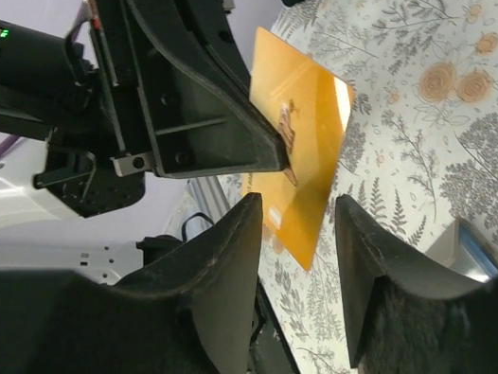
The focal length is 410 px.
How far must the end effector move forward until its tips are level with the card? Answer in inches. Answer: 0.7 inches
